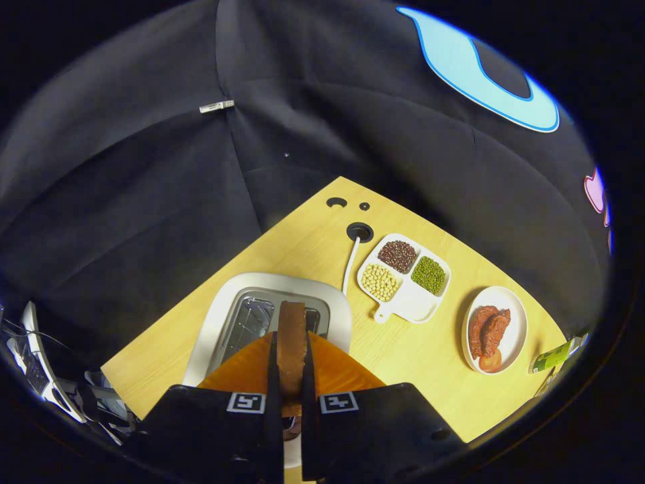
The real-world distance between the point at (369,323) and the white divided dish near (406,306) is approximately 7.1 cm.
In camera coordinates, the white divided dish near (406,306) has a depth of 34.0 cm.
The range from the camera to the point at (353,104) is 41.9 cm.
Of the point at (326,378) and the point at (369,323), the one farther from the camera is the point at (369,323).
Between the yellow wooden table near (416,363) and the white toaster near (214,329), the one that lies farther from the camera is the yellow wooden table.
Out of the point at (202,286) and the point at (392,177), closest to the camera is the point at (202,286).
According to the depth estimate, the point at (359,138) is 49.1 cm from the camera.
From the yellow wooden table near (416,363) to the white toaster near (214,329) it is 31.0 cm.
